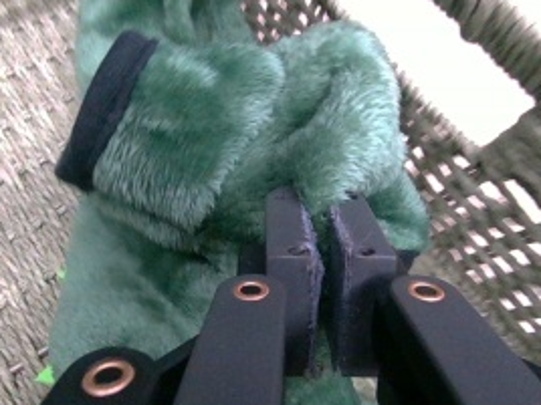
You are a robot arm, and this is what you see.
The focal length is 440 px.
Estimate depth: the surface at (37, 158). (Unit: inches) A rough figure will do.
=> The camera is 8 in from the surface at (37, 158).
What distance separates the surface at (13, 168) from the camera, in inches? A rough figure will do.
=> Its depth is about 8 in.
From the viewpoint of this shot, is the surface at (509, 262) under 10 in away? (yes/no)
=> Yes.
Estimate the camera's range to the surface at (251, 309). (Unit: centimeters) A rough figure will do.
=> Maybe 7 cm.
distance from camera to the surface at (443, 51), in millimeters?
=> I'd estimate 263 mm.
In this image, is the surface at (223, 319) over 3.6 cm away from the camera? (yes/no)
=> Yes.
